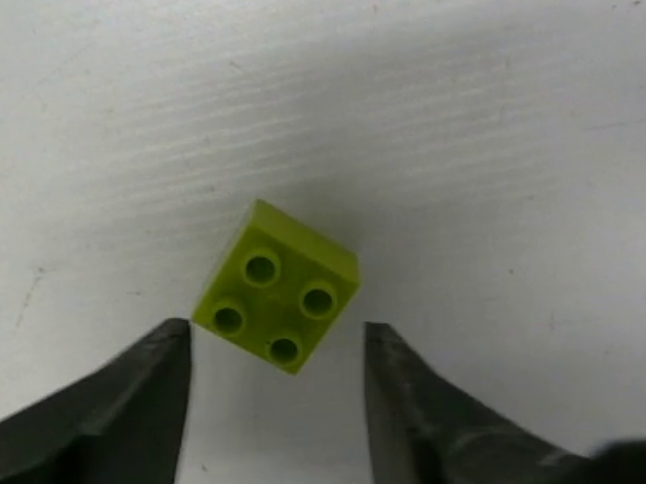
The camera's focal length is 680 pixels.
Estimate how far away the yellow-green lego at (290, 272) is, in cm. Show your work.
Actual span ≈ 3.5 cm
Edge pixels: (246, 349), (315, 229)
Span in the image = √((315 − 246)² + (349 − 229)²) = 138 px
Distance from the camera = focal length × actual span ÷ span in the image = 680 × 3.5 ÷ 138 = 17.2 cm
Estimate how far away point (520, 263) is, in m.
0.182
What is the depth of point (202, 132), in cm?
17.1
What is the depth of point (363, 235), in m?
0.181
